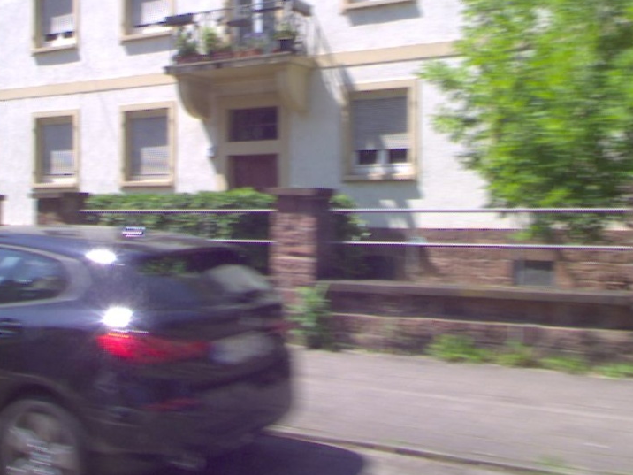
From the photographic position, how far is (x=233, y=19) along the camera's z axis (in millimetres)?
16929

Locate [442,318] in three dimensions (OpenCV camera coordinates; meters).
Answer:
(1.19, 0.75, 8.46)

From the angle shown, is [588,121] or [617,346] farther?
[588,121]

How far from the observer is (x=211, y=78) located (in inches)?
662

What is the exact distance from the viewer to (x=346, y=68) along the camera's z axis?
15.6 m

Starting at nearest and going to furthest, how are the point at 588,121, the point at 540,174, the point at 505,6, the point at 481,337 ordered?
1. the point at 481,337
2. the point at 588,121
3. the point at 540,174
4. the point at 505,6

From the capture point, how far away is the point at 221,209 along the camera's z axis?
10.4m

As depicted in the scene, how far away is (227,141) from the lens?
16.9 meters

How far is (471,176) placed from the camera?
14575 millimetres

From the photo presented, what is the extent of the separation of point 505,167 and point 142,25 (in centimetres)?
979

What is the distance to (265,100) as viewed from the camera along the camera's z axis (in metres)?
16.5

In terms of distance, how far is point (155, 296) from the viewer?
14.2 feet

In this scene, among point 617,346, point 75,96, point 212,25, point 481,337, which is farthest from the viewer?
point 75,96

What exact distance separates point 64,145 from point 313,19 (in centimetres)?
682

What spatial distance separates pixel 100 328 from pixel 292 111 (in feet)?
39.9

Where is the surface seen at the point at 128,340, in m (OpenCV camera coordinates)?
(-0.94, 0.49, 4.30)

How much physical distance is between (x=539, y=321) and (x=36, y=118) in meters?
14.6

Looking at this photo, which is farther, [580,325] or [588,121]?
[588,121]

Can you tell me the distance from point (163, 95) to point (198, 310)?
45.1 feet

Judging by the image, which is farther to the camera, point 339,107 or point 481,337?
point 339,107

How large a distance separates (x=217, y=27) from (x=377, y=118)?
381cm

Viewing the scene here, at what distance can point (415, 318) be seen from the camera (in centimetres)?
857

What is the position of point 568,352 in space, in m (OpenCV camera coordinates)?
(2.21, 0.97, 7.86)
